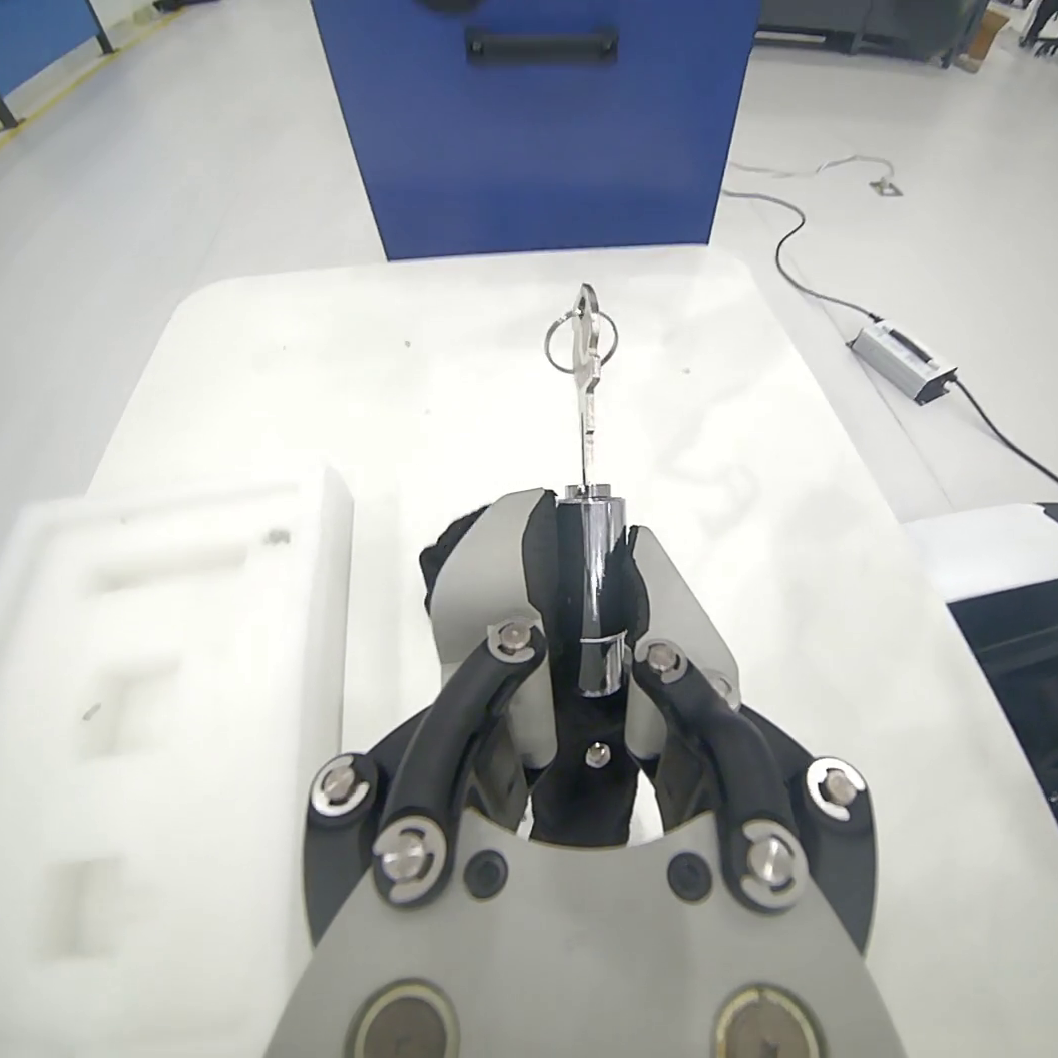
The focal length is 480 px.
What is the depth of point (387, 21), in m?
0.39
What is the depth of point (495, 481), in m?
0.35
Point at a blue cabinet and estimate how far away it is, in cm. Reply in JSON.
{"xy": [532, 118], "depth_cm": 46.8}
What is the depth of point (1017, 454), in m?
1.24
